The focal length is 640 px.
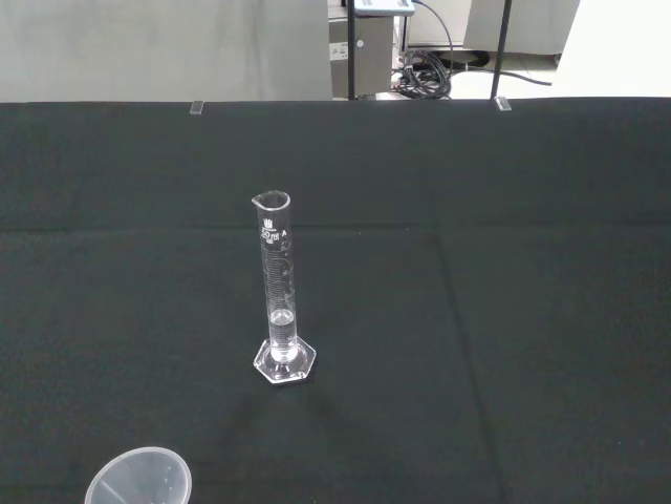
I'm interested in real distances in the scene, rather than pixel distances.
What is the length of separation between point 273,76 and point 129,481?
65.14 inches

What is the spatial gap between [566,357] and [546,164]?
36.7 cm

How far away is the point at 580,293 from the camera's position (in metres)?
0.72

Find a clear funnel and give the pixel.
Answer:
(137, 478)

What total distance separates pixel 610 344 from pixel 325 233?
34.5 centimetres

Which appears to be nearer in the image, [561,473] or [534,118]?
[561,473]

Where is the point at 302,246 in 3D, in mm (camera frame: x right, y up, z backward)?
(-44, 8, -776)

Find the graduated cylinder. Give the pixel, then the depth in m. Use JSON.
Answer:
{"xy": [279, 293], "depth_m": 0.565}

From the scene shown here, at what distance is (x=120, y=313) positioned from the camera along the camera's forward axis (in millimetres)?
687

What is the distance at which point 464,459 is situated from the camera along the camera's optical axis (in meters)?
0.56

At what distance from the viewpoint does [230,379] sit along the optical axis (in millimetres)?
622

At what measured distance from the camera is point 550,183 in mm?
889

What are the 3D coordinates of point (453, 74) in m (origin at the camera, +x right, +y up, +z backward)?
(0.479, 0.747, -2.680)

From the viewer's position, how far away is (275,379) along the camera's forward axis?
2.030 ft

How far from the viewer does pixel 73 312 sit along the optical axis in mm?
687

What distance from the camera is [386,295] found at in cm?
71.4

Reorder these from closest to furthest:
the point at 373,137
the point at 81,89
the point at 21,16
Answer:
1. the point at 373,137
2. the point at 21,16
3. the point at 81,89

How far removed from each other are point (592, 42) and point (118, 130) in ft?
4.57

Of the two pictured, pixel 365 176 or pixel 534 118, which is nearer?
pixel 365 176
